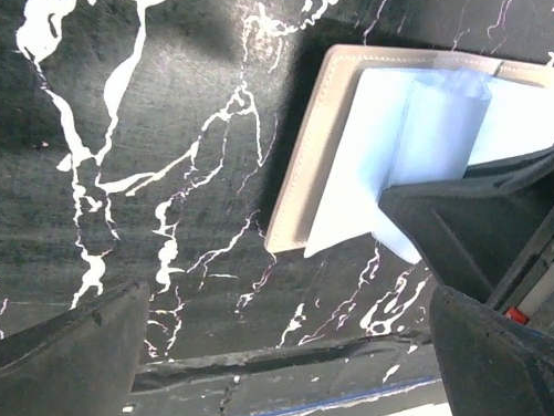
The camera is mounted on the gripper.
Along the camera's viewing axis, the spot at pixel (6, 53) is 15.2 centimeters out.
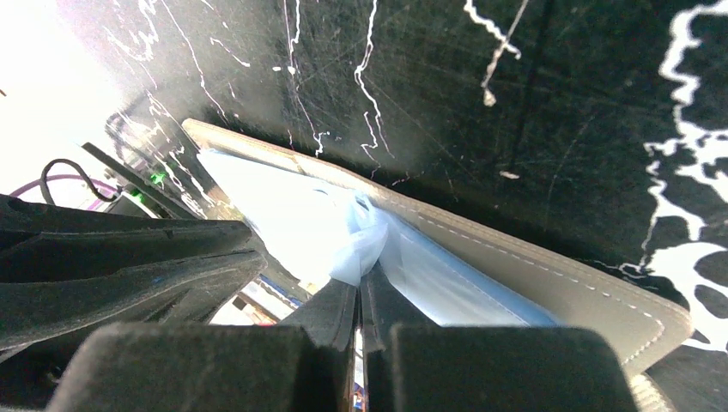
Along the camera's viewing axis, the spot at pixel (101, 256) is 13.1 centimeters out.
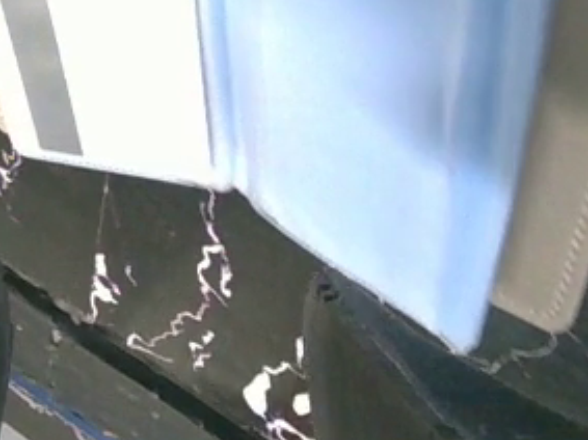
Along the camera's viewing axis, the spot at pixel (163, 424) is 36.7 centimeters out.
